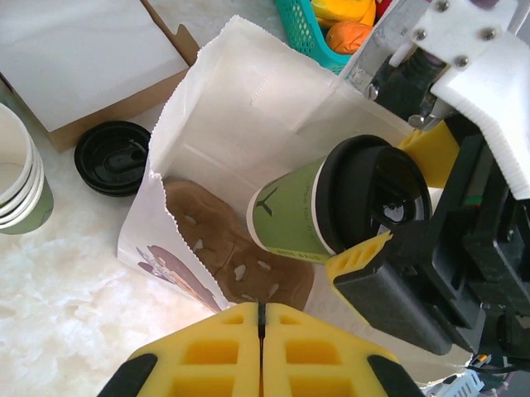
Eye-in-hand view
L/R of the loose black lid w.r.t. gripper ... Left.
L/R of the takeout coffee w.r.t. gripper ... Right.
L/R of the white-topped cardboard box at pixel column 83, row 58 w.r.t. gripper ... Left.
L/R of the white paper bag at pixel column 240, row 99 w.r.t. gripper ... Left.
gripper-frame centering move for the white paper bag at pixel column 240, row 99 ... 0.6 inches to the left, then 1.4 inches up.
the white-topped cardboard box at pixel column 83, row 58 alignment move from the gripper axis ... 8.7 inches to the left, then 2.2 inches up.
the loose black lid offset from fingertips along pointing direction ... 11.4 inches.
